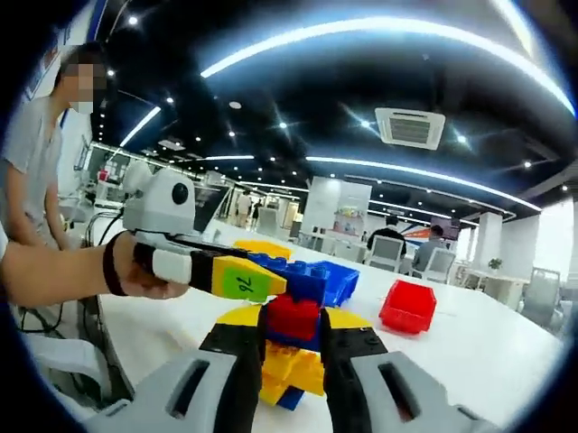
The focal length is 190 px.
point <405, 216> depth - 483.1 cm
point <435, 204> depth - 457.8 cm
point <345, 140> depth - 335.8 cm
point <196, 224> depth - 68.5 cm
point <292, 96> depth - 246.0 cm
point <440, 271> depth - 186.5 cm
